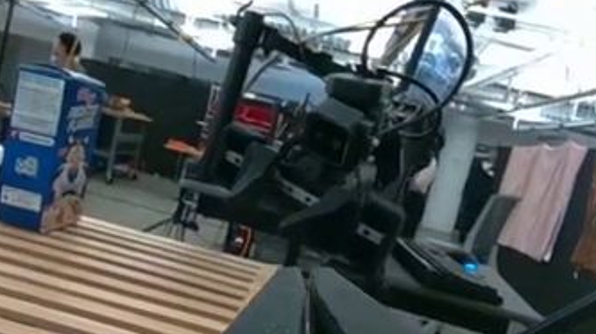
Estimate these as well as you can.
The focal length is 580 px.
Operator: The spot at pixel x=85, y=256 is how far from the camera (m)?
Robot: 0.39
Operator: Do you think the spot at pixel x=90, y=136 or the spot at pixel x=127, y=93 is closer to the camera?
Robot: spot at pixel x=90, y=136
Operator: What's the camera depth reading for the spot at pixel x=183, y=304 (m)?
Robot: 0.34
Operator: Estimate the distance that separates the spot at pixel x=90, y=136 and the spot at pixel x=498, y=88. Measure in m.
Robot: 4.89
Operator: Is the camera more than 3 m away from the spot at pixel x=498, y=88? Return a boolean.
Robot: True
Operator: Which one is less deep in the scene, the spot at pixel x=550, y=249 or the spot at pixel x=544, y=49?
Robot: spot at pixel x=544, y=49
